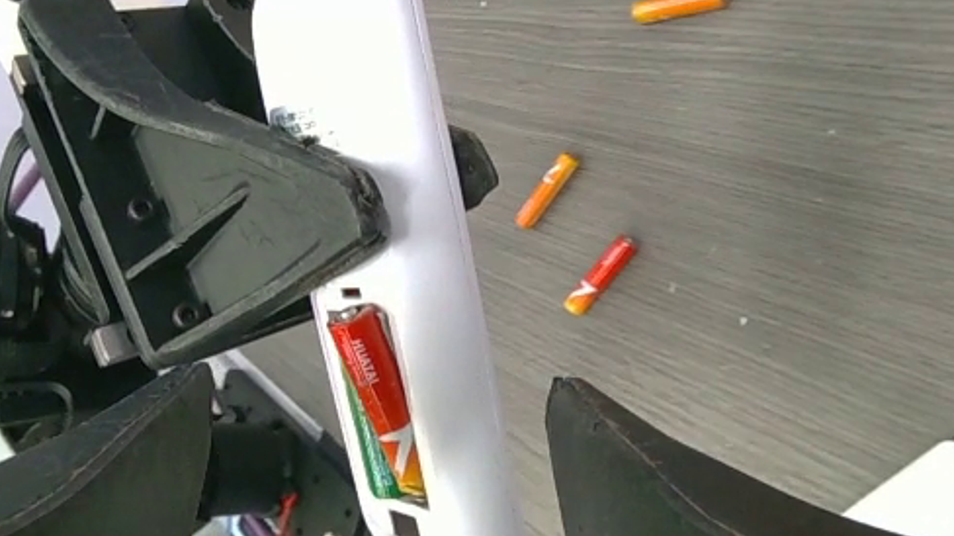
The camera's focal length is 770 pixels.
The fingertips would draw even with the remote @ <390, 120> after a forward move of 0.036 m.
The lateral offset of the remote @ <390, 120> from the gripper fingertips is 0.002 m to the right.
